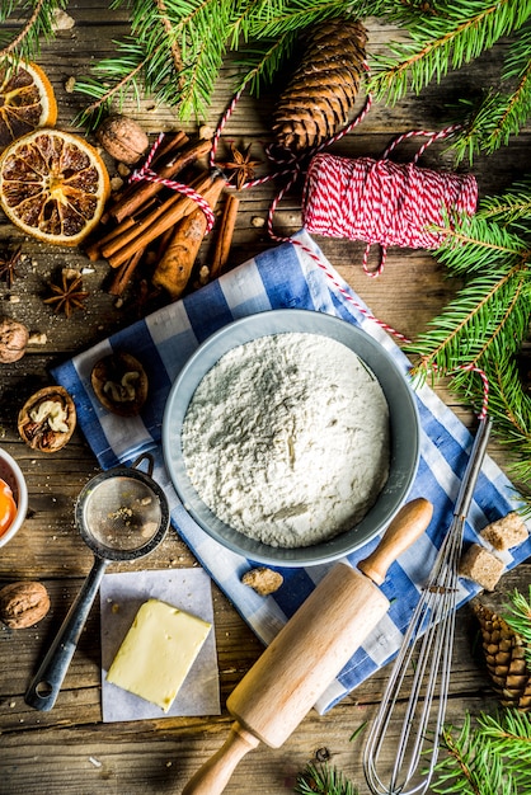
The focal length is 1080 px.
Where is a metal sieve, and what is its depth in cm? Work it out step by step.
Location: (112, 537)
Endpoints: (36, 708), (147, 454)
Size in the image = √((147 − 36)² + (708 − 454)²) = 277 px
Actual size ≈ 20.5 cm
Distance = focal length × actual size ÷ size in the image = 1080 × 20.5 ÷ 277 = 79.9 cm
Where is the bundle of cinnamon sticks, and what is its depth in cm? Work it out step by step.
Location: (164, 220)
Endpoints: (114, 295), (211, 142)
Size in the image = √((211 − 114)² + (295 − 142)²) = 181 px
Actual size ≈ 13.6 cm
Distance = focal length × actual size ÷ size in the image = 1080 × 13.6 ÷ 181 = 81.1 cm
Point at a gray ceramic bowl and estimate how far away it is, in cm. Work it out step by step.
Location: (396, 420)
Endpoints: (183, 367), (404, 497)
Size in the image = √((404 − 183)² + (497 − 367)²) = 256 px
Actual size ≈ 17.9 cm
Distance = focal length × actual size ÷ size in the image = 1080 × 17.9 ÷ 256 = 75.5 cm
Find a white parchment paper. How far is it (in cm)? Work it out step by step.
Location: (121, 621)
Endpoints: (150, 572), (167, 716)
Size in the image = √((167 − 150)² + (716 − 572)²) = 145 px
Actual size ≈ 11.1 cm
Distance = focal length × actual size ÷ size in the image = 1080 × 11.1 ÷ 145 = 82.7 cm
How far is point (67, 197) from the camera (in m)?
0.80
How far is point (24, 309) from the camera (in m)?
0.83
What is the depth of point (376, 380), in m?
0.77
